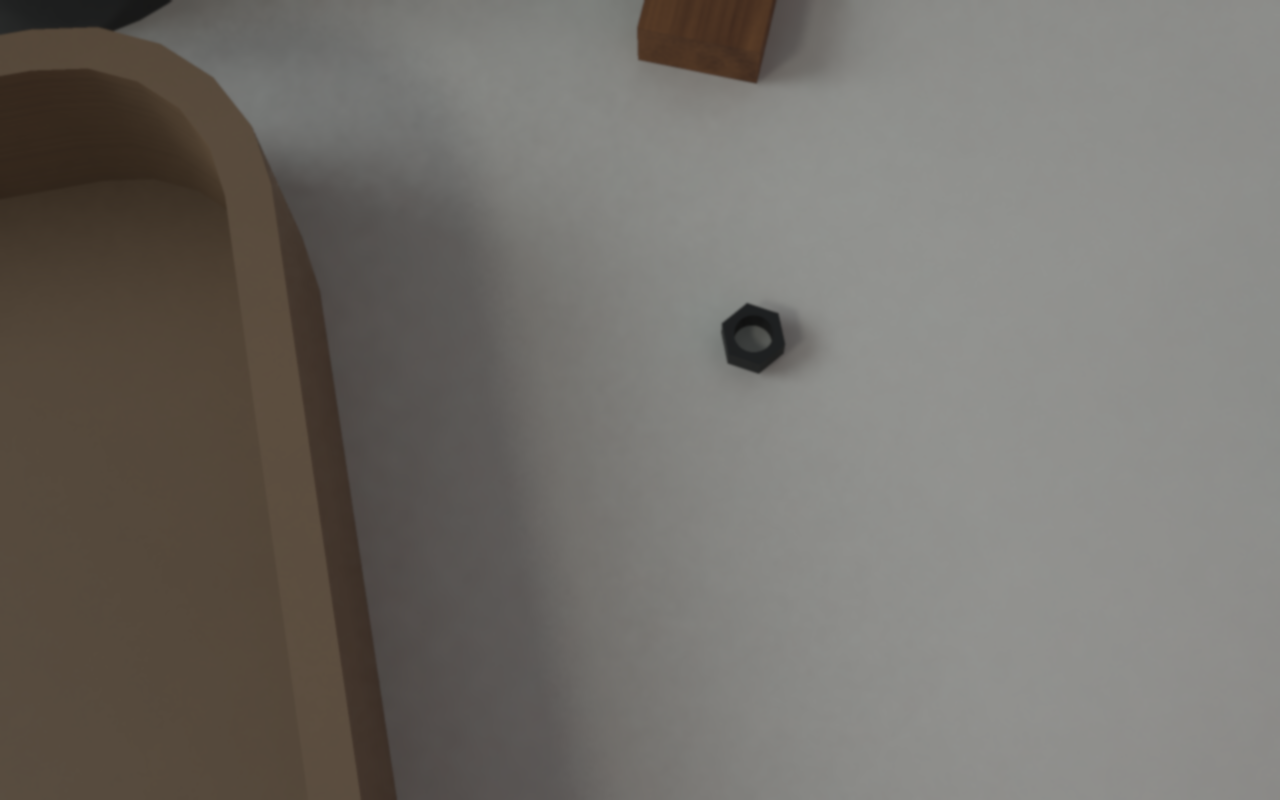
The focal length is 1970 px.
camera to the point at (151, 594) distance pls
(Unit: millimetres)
approximately 316 millimetres
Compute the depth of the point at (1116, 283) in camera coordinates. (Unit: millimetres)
approximately 333 millimetres
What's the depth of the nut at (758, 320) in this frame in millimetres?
approximately 329 millimetres
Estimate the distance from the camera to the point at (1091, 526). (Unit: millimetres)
approximately 320 millimetres
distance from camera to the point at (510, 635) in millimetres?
approximately 316 millimetres
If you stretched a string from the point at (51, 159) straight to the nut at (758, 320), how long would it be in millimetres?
approximately 120 millimetres
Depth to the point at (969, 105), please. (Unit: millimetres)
approximately 344 millimetres
